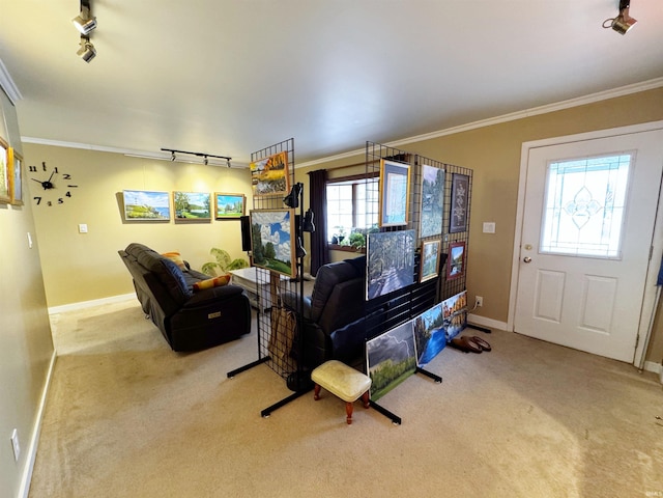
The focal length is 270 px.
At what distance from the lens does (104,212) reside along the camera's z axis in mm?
4258

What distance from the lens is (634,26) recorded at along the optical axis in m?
1.56

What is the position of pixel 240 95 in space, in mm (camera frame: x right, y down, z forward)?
(-817, -1377, 2414)

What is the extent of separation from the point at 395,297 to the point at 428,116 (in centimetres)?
206

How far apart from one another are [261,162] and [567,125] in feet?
9.71

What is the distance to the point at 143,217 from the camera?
15.1ft

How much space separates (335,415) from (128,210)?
4598mm

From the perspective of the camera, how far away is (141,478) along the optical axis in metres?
1.48

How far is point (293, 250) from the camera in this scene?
2.01 m

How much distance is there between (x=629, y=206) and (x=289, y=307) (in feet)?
10.3

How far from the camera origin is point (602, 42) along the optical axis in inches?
66.0

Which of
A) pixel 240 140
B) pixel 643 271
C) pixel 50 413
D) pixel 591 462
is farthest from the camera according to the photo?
pixel 240 140

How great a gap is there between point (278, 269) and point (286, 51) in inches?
59.9

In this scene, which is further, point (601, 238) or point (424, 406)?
point (601, 238)

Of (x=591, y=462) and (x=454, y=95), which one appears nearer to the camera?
(x=591, y=462)

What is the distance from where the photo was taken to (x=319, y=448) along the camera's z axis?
5.42ft

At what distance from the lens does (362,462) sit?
5.11 feet

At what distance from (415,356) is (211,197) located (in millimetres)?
4804

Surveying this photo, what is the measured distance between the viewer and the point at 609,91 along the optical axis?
2.36 metres

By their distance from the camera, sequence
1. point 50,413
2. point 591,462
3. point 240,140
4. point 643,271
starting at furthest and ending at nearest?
point 240,140 → point 643,271 → point 50,413 → point 591,462

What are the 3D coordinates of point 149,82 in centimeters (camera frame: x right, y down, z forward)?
(-146, -134, 215)

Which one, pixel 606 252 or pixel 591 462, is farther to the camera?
pixel 606 252

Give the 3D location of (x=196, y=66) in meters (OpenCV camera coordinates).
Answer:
(-0.98, -1.31, 1.94)
